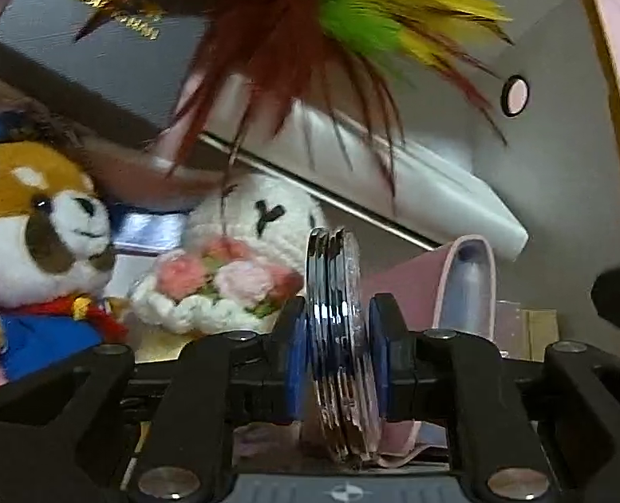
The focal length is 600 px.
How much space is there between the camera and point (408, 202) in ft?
0.83

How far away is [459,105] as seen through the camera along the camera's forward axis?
337mm

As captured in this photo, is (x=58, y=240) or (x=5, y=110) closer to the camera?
(x=58, y=240)

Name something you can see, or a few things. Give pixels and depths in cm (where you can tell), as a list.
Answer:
- feather toy (311, 11): 22.0 cm
- pink case (455, 282): 19.6 cm
- clear disc (335, 354)
- white crochet toy (255, 250): 20.2 cm

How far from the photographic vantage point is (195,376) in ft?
0.29

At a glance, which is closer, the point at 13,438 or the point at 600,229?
the point at 13,438

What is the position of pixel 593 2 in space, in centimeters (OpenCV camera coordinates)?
(13.5, -11.6, 24.2)

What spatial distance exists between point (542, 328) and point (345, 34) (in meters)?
0.15

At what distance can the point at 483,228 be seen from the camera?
10.39 inches

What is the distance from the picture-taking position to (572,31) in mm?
256

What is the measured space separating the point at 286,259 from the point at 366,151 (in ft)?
0.21

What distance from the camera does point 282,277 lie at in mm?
196

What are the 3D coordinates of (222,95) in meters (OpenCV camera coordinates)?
(-0.034, -0.060, 0.224)

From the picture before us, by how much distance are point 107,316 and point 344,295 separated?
10.7 cm

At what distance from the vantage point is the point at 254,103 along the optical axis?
22.1cm

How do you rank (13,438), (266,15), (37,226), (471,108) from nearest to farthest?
1. (13,438)
2. (37,226)
3. (266,15)
4. (471,108)

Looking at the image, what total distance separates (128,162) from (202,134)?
33 millimetres

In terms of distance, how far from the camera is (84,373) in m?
0.09
